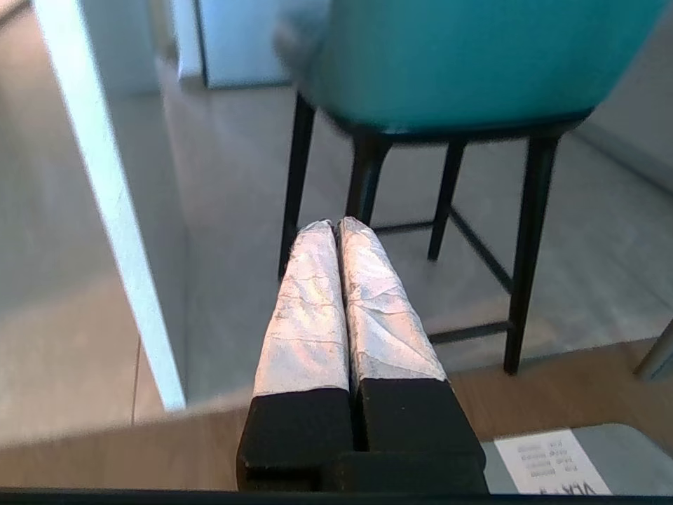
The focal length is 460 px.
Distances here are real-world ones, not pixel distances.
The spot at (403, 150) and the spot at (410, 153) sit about 0.03m from each other.
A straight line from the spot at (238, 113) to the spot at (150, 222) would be 1.41m long.
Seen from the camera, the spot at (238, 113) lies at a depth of 1.97m.
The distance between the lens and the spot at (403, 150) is 1.76m.
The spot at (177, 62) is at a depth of 2.49m.
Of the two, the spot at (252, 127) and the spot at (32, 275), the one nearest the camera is the spot at (32, 275).
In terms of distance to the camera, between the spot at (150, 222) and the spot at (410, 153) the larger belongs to the spot at (410, 153).
